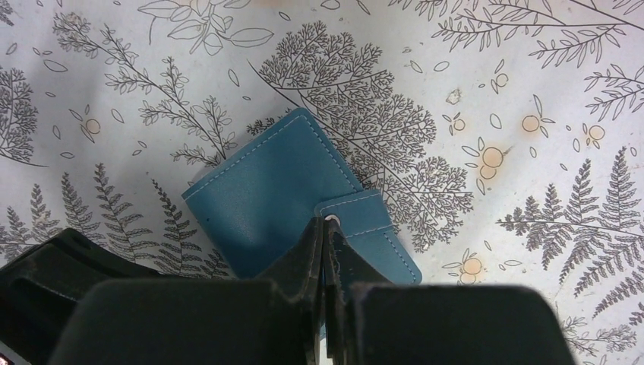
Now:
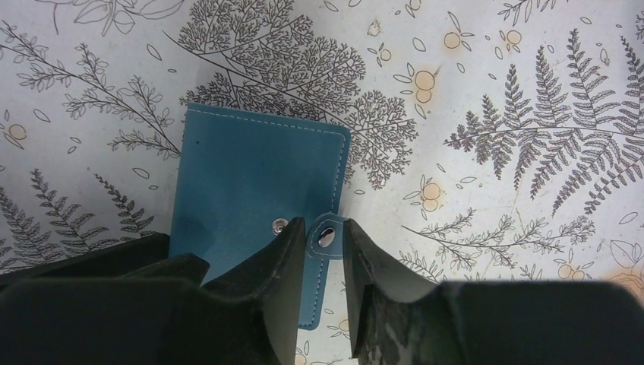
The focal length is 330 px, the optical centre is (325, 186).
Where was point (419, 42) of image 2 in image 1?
[496, 118]
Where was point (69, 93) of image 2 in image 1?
[147, 100]
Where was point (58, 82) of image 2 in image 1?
[139, 88]
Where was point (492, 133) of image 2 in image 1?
[549, 223]
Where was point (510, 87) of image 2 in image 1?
[580, 181]
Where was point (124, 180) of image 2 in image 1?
[177, 191]
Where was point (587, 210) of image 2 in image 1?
[632, 320]
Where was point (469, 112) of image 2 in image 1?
[531, 197]
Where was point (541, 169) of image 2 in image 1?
[592, 269]
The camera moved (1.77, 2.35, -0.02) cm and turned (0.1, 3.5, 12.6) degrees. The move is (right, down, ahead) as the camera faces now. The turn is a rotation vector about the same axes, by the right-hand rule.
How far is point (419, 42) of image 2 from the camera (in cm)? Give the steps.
In image 1: (496, 118)
Lens distortion: small
With the camera's turn undone = (496, 118) rotated by (-0.1, -3.5, -12.6) degrees = (453, 88)
Parallax in y = 88 − 42 = 46 px
Pixels from centre = 88 − 186 = -98 px
Depth = (focal length × move down − pixels from centre × move ahead) ÷ parallax = (330 × 2.35 − (-98) × (-0.02)) ÷ 46 = (775.5 − 1.96) ÷ 46 = 773.54 ÷ 46 = 16.8 cm
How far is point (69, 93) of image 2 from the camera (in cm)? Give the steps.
In image 1: (147, 100)
Lens distortion: small
With the camera's turn undone = (147, 100) rotated by (-0.1, -3.5, -12.6) degrees = (105, 142)
Parallax in y = 142 − 93 = 49 px
Pixels from centre = 142 − 186 = -44 px
Depth = (focal length × move down − pixels from centre × move ahead) ÷ parallax = (330 × 2.35 − (-44) × (-0.02)) ÷ 49 = (775.5 − 0.88) ÷ 49 = 774.62 ÷ 49 = 15.8 cm
